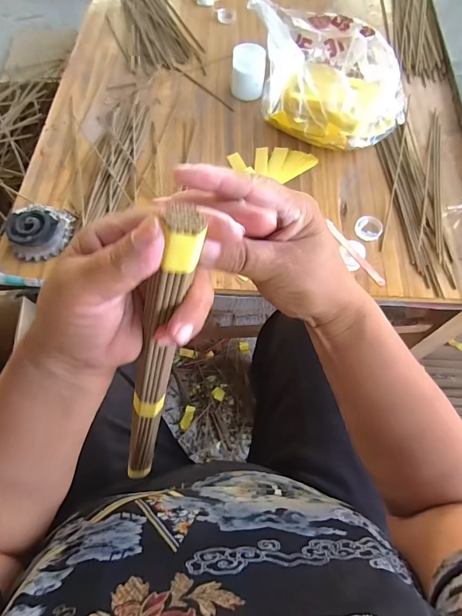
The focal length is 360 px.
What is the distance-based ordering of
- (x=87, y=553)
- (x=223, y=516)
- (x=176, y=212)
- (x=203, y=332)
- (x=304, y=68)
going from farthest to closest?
1. (x=203, y=332)
2. (x=304, y=68)
3. (x=223, y=516)
4. (x=87, y=553)
5. (x=176, y=212)

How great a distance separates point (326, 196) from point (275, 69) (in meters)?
0.23

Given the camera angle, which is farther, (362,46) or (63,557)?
(362,46)

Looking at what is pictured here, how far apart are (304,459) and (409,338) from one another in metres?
0.41

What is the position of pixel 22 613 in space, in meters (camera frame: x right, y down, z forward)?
(-0.097, 0.143, 0.165)

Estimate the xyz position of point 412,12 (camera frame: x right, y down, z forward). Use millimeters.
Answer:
(369, -602, 728)

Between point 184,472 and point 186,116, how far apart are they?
0.56 m

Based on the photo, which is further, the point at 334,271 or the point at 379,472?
the point at 379,472

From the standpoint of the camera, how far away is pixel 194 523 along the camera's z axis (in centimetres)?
23.1

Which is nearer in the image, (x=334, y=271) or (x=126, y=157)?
(x=334, y=271)

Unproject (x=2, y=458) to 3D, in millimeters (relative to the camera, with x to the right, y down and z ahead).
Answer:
(-141, 93, 218)

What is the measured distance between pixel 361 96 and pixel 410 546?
1.876 feet

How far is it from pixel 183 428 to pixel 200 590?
0.65m

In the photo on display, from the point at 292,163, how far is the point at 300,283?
16.68 inches

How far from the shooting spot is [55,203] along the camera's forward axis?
1.763ft

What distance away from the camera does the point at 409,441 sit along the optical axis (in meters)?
0.24

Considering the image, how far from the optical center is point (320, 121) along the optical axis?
548 mm

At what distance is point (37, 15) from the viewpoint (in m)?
1.44

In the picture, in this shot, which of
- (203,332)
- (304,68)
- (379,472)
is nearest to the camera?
(379,472)

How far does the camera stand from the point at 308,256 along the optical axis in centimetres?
20.7

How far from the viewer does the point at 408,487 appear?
0.824ft

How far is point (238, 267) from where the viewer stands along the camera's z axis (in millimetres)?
202

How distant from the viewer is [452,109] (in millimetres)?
616
